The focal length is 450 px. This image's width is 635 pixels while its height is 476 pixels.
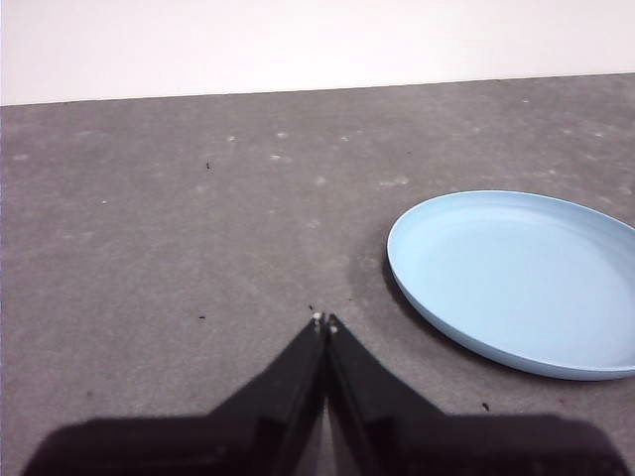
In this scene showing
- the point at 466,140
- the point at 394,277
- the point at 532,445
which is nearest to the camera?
the point at 532,445

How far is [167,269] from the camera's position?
0.346 meters

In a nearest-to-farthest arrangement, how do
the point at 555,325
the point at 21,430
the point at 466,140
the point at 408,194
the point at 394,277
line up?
the point at 21,430
the point at 555,325
the point at 394,277
the point at 408,194
the point at 466,140

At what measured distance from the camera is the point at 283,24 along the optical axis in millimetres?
713

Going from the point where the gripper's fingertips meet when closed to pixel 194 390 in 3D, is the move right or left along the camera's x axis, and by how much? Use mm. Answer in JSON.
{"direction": "left", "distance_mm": 73}

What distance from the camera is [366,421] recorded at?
0.241 ft

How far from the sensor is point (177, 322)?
0.298 m

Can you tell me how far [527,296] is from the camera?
12.50 inches

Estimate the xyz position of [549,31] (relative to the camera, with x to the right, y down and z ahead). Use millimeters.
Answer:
(398, -370, 805)

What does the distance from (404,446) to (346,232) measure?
0.344 meters

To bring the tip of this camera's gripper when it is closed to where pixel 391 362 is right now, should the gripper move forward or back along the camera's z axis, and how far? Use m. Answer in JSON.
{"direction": "forward", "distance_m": 0.141}

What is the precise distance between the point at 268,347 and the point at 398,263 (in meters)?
0.114

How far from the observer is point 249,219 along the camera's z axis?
410 millimetres

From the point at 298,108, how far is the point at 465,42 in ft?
1.096

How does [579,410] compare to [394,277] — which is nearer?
[579,410]

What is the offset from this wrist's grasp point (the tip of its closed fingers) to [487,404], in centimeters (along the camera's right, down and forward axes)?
(9.0, 6.4, 11.7)

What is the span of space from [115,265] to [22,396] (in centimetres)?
12.1

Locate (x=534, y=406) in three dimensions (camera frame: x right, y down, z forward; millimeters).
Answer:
(115, 92, 249)

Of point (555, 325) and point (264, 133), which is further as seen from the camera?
point (264, 133)

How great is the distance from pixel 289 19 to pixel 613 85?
57.9 cm

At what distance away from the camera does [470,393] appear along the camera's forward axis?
25.6cm

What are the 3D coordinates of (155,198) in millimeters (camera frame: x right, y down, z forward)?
(-166, -39, 441)

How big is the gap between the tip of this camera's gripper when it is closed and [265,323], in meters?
0.173

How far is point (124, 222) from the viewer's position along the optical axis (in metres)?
0.404

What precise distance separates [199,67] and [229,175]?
0.323 meters

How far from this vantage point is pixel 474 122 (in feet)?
2.091

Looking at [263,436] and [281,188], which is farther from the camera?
[281,188]
